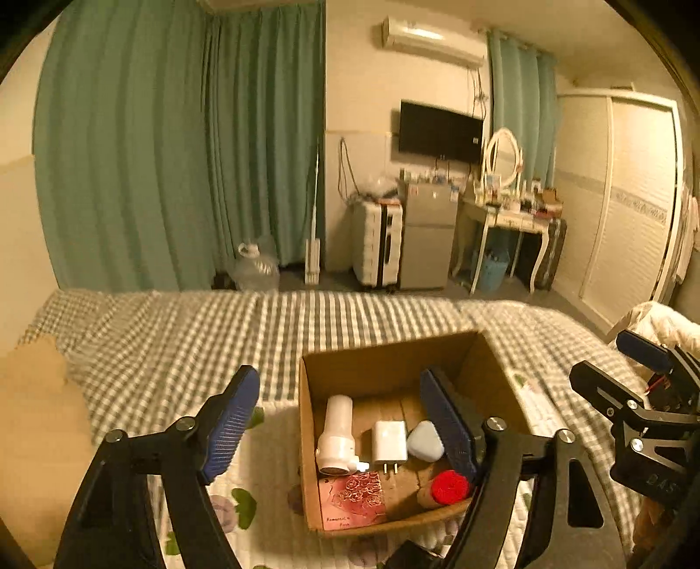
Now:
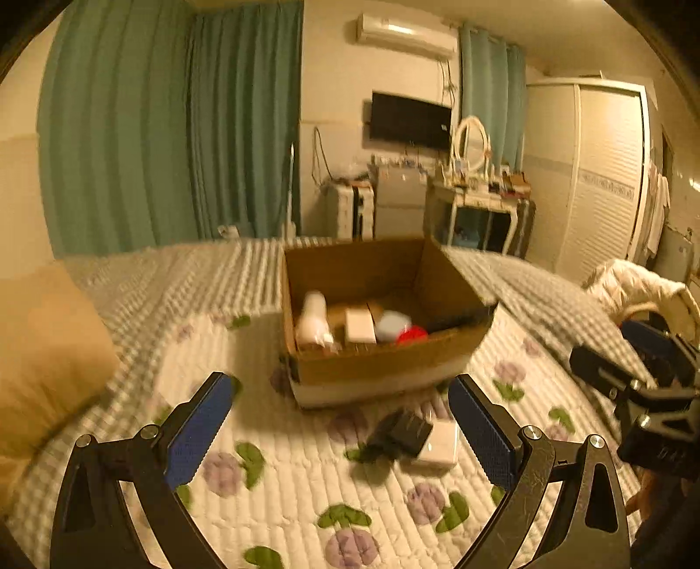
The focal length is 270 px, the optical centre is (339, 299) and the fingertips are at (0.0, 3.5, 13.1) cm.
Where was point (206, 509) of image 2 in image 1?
out of view
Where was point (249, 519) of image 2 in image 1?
out of view
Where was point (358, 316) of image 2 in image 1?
[389, 430]
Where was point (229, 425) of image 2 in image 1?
[246, 548]
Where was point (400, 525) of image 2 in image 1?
out of view
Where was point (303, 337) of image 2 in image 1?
[325, 460]
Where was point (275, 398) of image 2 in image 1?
[293, 521]
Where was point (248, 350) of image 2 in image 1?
[263, 458]
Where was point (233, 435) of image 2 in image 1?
[252, 558]
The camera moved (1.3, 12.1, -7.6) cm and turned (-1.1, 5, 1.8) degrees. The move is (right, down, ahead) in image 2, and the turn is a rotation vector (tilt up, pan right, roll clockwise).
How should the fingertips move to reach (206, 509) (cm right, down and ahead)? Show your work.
In image 1: out of view, so can't triangulate
Depth by eye ≈ 16.7 cm
Right of the camera ≈ -12.1 cm
Down from the camera ≈ 19.1 cm
Offset = (right, down, depth) − fingertips = (-12.1, 19.1, 16.7) − (0.0, 3.5, 13.1) = (-12.1, 15.6, 3.6) cm
Is that point where the fingertips would close? no
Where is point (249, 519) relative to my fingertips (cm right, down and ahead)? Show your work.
In image 1: out of view, so can't triangulate
Depth by eye ≈ 17.2 cm
Right of the camera ≈ -8.1 cm
Down from the camera ≈ 19.7 cm
Offset = (right, down, depth) − fingertips = (-8.1, 19.7, 17.2) − (0.0, 3.5, 13.1) = (-8.1, 16.2, 4.1) cm
Is that point where the fingertips would close? no
